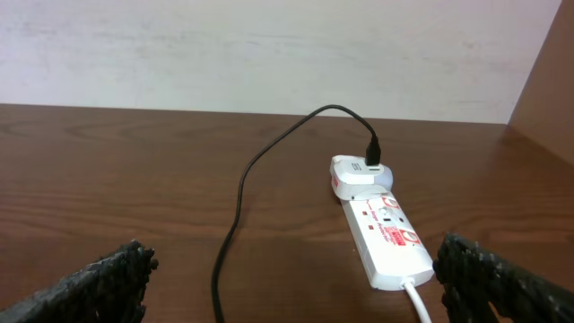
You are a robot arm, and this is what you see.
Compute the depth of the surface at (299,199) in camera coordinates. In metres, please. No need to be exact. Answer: 0.38 meters
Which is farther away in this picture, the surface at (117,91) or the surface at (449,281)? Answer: The surface at (117,91)
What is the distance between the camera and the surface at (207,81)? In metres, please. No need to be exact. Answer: 0.57 meters
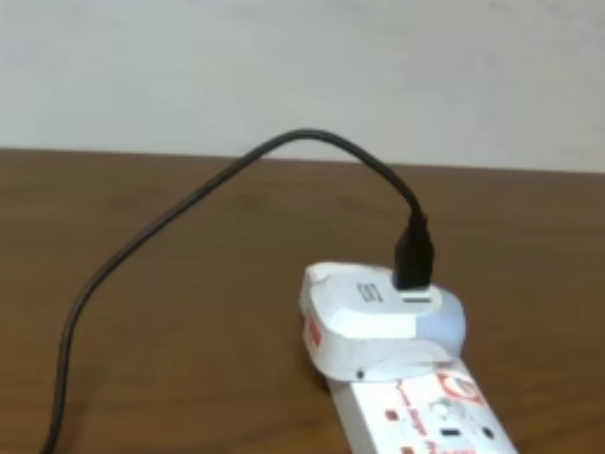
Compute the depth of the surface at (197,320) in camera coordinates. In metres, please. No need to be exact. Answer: 0.42 meters
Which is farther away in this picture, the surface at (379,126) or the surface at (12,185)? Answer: The surface at (379,126)
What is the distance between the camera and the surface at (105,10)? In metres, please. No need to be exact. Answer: 0.55 meters
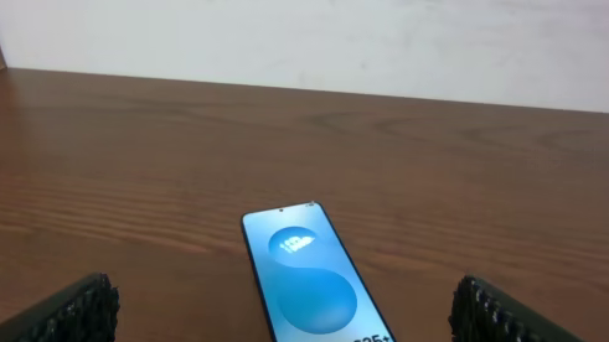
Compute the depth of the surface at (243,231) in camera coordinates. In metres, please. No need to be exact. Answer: 0.34 meters
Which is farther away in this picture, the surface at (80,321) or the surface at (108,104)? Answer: The surface at (108,104)
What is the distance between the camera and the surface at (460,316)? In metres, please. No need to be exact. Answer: 0.10 meters
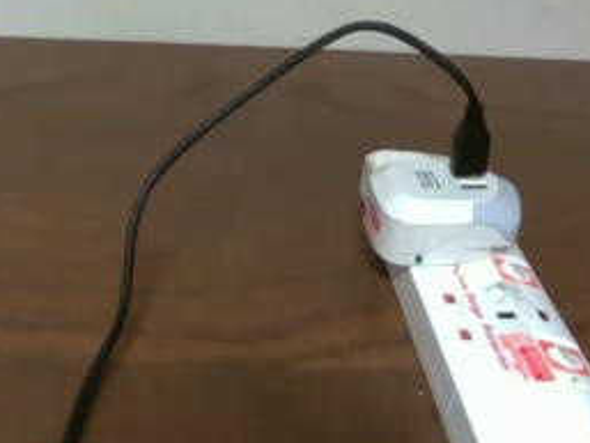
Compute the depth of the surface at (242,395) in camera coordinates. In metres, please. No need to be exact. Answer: 0.31 meters
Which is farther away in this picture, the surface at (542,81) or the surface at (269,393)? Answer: The surface at (542,81)
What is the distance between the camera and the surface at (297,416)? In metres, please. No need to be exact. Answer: 0.31 meters
